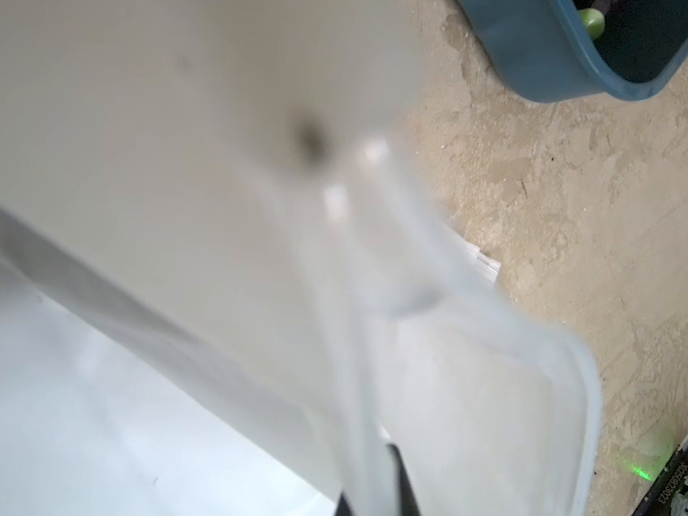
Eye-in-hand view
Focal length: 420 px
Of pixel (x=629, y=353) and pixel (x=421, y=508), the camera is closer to pixel (x=421, y=508).
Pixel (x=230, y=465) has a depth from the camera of 19 cm.
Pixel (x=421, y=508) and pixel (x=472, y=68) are 24 cm apart.
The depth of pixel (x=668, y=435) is 35 cm.
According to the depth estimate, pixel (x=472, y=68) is 24 cm from the camera.
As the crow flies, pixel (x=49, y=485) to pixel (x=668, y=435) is 44 cm.
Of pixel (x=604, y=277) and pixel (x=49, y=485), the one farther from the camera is pixel (x=604, y=277).
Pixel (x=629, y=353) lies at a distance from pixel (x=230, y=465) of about 30 cm.
